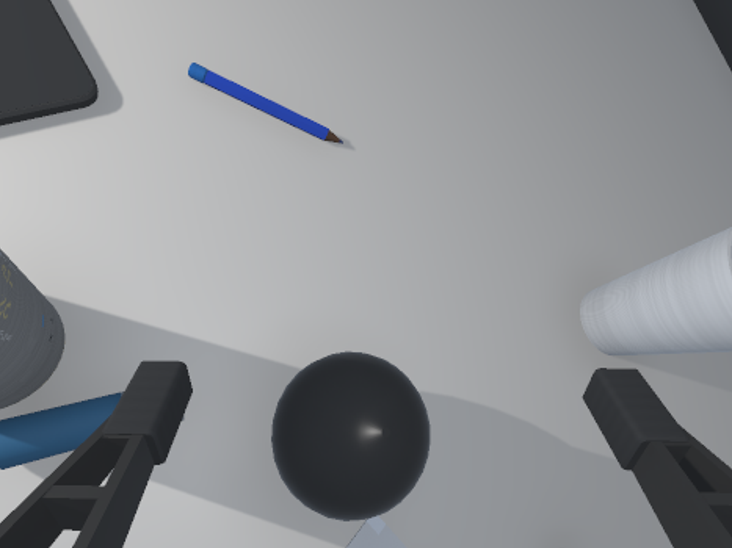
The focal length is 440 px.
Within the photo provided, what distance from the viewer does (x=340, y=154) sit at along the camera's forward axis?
0.280m

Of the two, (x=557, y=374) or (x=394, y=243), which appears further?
(x=557, y=374)

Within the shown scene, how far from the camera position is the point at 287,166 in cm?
26.1

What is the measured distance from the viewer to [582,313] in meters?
0.323

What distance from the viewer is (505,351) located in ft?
0.939

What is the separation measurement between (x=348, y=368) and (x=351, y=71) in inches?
8.74

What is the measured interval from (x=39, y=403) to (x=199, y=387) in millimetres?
63

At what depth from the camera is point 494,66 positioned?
1.229 feet

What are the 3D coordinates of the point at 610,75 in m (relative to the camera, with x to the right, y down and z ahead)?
(0.247, -0.200, 0.448)

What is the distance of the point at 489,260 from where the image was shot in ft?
1.000

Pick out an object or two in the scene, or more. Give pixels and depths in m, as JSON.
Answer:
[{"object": "ball", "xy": [350, 436], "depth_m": 0.160}, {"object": "pencil", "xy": [260, 102], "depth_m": 0.258}, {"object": "cup", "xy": [681, 301], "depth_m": 0.255}, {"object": "battery", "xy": [49, 431], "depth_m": 0.162}]

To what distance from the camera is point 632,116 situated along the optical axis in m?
0.441

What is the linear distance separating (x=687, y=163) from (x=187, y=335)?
50.4cm

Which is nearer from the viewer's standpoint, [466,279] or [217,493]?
[217,493]

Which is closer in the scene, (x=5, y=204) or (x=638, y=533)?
(x=5, y=204)

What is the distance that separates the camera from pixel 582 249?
0.348m

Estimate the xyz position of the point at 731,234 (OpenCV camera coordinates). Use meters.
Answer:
(0.199, -0.022, 0.243)

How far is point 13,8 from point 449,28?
0.297 m
